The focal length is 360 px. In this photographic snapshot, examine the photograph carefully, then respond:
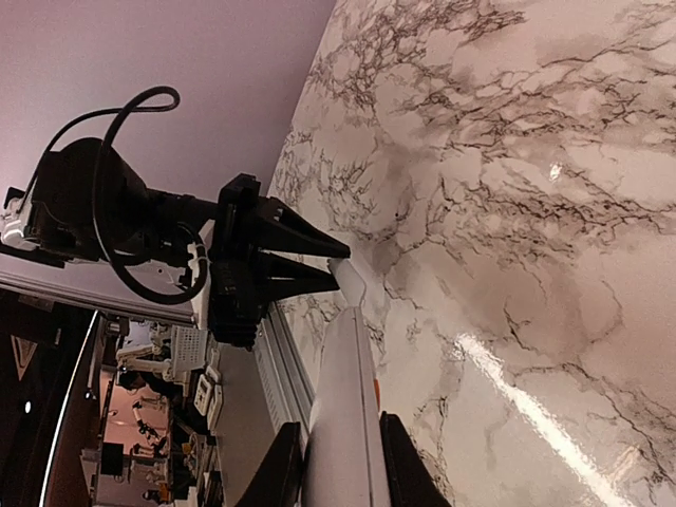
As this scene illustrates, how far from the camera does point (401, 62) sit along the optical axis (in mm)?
340

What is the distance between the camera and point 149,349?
130.3 cm

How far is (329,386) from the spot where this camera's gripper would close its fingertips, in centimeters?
1.6

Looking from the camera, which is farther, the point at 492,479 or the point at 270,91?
the point at 270,91

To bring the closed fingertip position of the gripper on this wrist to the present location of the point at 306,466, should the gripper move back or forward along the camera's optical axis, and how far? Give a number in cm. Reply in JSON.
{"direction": "back", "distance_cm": 1.7}

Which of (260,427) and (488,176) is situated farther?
(260,427)

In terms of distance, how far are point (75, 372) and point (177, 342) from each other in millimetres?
4528

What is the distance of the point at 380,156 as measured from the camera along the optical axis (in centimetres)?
34.5

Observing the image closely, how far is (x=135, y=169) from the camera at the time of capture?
0.689 meters

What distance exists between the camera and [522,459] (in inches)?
5.73

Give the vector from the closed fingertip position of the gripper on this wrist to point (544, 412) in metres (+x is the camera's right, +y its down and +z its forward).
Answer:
(0.102, 0.027, 0.050)

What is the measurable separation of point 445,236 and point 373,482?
199mm

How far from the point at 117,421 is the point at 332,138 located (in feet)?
13.097

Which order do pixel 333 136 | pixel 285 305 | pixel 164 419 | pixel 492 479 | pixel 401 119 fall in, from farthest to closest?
pixel 164 419 > pixel 285 305 > pixel 333 136 > pixel 401 119 > pixel 492 479

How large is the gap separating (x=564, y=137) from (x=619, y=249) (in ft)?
0.229

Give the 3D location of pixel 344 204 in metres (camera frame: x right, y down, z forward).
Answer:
(0.017, -0.051, 0.398)

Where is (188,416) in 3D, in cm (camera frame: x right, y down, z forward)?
(-142.2, 166.7, 322.4)

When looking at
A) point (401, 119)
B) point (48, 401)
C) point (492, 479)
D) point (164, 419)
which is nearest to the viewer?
point (492, 479)

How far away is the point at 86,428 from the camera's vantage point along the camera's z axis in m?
3.672

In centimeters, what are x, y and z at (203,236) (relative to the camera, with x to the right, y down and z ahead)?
(-8.9, -1.1, 24.6)

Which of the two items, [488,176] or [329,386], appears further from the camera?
[488,176]

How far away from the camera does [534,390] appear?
0.153 meters

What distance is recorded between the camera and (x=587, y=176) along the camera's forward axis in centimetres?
14.7

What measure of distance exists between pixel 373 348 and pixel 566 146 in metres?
0.210

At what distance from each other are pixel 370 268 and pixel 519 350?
6.68 inches

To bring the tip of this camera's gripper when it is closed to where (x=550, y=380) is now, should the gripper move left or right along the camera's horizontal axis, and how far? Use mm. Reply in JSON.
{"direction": "right", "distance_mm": 105}

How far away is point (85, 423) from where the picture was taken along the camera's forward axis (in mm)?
3721
